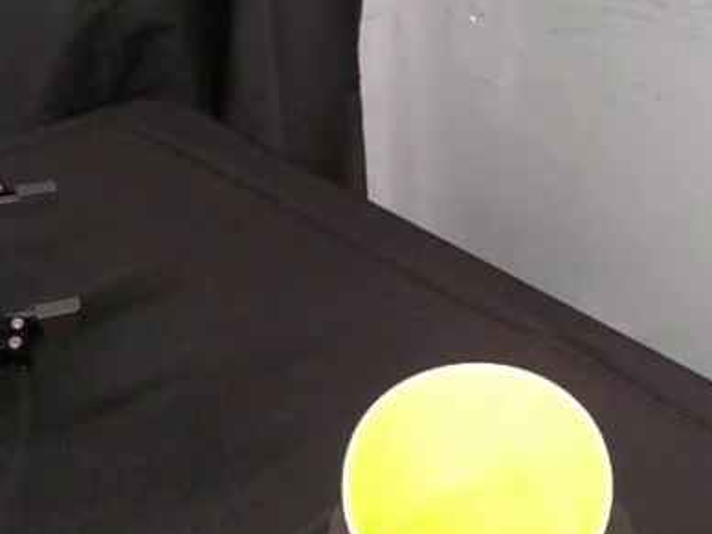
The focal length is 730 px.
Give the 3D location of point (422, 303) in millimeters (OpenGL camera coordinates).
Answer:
(46, -25, -488)

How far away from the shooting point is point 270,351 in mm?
461

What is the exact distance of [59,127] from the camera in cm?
78.1

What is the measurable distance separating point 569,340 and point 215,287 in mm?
248

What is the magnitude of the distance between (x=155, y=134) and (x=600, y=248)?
1.574 ft

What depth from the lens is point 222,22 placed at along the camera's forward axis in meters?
0.829

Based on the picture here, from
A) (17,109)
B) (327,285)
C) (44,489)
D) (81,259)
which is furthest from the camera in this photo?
(17,109)

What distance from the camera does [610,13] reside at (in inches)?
25.71

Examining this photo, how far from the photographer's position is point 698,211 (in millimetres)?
652

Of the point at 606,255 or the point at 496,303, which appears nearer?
the point at 496,303

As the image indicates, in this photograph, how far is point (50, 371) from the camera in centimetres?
46.2

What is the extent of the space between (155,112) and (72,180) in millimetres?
154

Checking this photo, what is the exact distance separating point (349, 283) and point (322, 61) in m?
0.388

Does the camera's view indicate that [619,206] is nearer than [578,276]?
Yes

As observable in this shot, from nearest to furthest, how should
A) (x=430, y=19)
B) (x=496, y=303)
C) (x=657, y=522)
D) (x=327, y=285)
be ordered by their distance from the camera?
(x=657, y=522) → (x=496, y=303) → (x=327, y=285) → (x=430, y=19)

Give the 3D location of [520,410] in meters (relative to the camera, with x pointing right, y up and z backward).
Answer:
(0.040, -0.035, -0.171)

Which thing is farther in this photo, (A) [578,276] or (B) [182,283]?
(A) [578,276]

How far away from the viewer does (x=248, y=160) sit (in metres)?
0.688

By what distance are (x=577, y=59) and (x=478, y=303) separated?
1.135ft

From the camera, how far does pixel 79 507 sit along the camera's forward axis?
14.66 inches

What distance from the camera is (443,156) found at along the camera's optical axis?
931 millimetres

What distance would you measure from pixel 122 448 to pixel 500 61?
57.7 cm

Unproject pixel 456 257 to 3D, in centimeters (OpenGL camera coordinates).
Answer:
(7.4, 0.7, -53.1)
